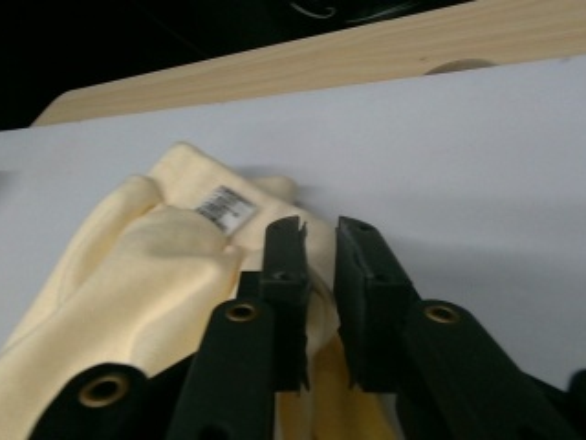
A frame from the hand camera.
The 3D distance between the small sewn label at (226, 208) and the wooden strip at (440, 46) comes to 0.19 m.
The 3D distance between the cloth at (145, 275) and pixel (68, 318) comes to 0.02 m.
The 3D distance between pixel (368, 54) and pixel (533, 87) comes to 0.13 m.
The 3D distance between pixel (312, 33) and pixel (508, 96) comes to 1.36 m.
The 3D distance between pixel (249, 213) and pixel (414, 35) comes to 0.21 m.
